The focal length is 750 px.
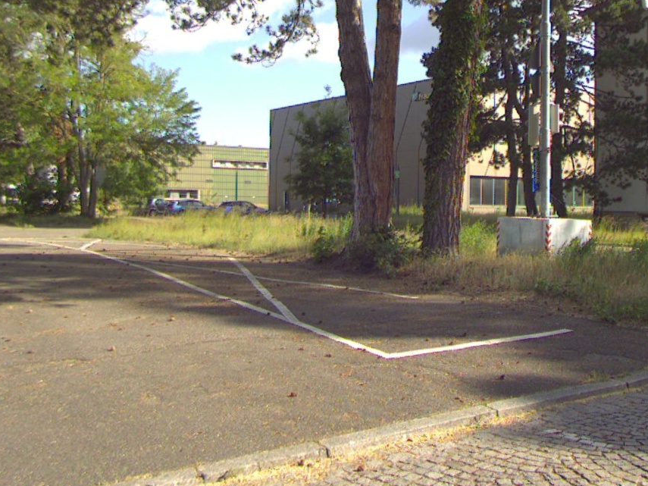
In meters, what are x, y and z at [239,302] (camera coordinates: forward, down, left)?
(9.18, 0.69, 1.02)

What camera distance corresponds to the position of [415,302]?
31.5ft

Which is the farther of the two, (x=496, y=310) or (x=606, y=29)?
(x=606, y=29)

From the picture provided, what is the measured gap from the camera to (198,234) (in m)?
19.6

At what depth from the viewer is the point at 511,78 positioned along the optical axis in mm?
35076

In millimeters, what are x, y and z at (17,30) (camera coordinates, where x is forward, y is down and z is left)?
(37639, -10402, 15617)

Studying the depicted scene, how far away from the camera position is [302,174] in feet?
144

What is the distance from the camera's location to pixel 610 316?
8.68m

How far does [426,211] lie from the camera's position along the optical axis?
13762mm

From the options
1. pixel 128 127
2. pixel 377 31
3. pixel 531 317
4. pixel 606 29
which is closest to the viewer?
pixel 531 317

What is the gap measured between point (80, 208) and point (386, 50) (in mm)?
31890

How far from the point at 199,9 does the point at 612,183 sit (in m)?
29.8

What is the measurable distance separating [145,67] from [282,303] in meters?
32.9

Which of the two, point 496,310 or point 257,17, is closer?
point 496,310

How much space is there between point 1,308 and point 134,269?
11.3 feet

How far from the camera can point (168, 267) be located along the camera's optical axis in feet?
40.2

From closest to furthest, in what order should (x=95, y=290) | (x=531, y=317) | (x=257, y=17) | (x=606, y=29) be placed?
(x=531, y=317) → (x=95, y=290) → (x=257, y=17) → (x=606, y=29)

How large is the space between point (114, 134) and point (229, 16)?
22012 mm

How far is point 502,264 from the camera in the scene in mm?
12495

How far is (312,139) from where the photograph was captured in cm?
4468

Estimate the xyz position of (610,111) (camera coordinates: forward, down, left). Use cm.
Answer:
(3406, -586, -1334)

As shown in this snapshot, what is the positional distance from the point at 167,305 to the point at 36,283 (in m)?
2.41

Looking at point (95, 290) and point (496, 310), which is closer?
point (496, 310)
